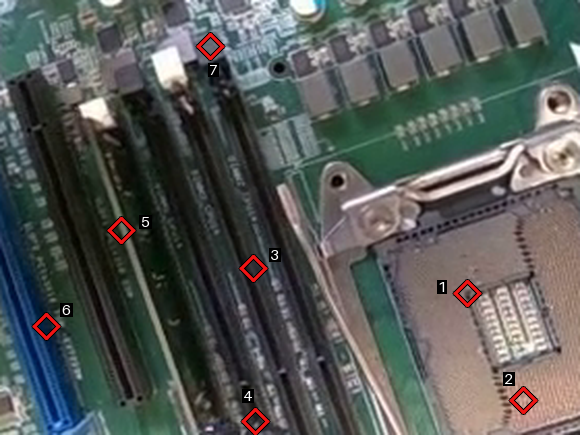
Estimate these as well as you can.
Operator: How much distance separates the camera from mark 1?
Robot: 20.7 centimetres.
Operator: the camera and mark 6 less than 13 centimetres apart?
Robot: No.
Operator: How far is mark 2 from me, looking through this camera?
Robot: 20.7 centimetres.
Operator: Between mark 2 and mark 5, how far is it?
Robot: 10.7 centimetres.
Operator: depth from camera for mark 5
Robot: 20.4 centimetres.
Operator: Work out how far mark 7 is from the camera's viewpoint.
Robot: 19.1 centimetres.
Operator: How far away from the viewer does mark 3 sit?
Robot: 20.6 centimetres.
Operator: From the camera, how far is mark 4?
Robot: 20.6 centimetres.
